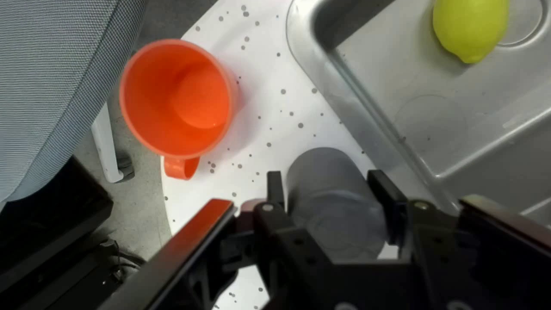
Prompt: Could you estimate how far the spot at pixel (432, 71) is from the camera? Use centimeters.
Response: Somewhere near 22.8cm.

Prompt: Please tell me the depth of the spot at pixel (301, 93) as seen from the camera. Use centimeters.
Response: 18.3cm.

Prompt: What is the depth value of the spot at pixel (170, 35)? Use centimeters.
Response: Close to 74.7cm.

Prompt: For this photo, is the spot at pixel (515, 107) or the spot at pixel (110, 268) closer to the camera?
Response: the spot at pixel (515, 107)

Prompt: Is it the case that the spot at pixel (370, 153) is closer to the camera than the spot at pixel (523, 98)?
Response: Yes.

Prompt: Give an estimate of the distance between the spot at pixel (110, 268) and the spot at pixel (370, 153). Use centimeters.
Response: 90.2cm or so.

